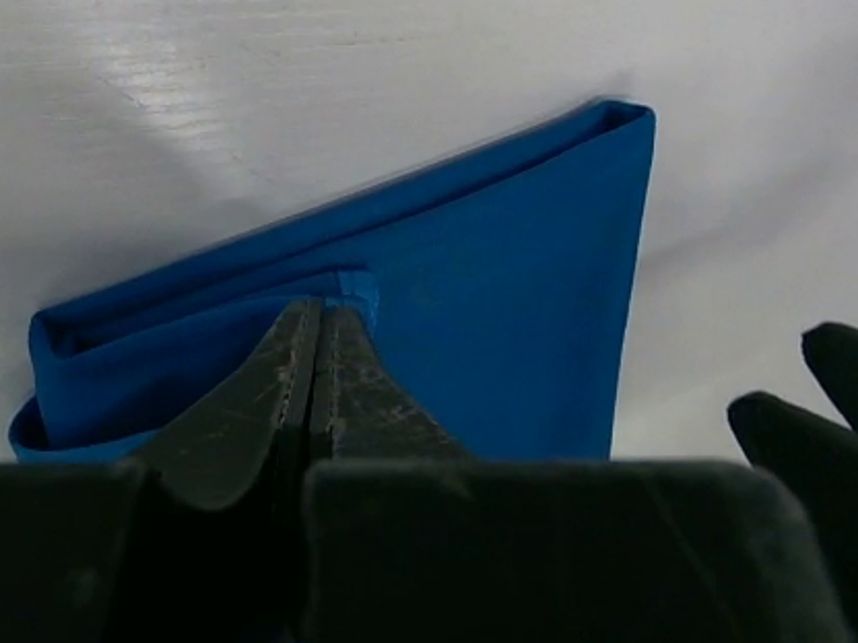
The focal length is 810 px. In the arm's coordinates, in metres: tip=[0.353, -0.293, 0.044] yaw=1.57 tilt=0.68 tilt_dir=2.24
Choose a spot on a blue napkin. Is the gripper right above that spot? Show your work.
Blue napkin: pixel (483, 266)
Where the gripper would land: (253, 251)
Gap right in the picture ≈ 0.064 m
Gap up in the picture ≈ -0.024 m
Picture right, in the arm's axes = (cos(yaw), sin(yaw)) = (cos(1.57), sin(1.57)) = (0.001, 1.000)
Picture up, in the arm's axes = (-sin(yaw), cos(yaw)) = (-1.000, 0.001)
Move = gap right · picture right + gap up · picture up = 0.064 · (0.001, 1.000) + (-0.024) · (-1.000, 0.001) = (0.024, 0.064) m
New position = tip + move = (0.353, -0.293) + (0.024, 0.064) = (0.377, -0.229) m
Length of the move = √(0.024² + 0.064²) = 0.068 m
Lined up (within 0.02 m)? 0.068 ≥ 0.02, so no
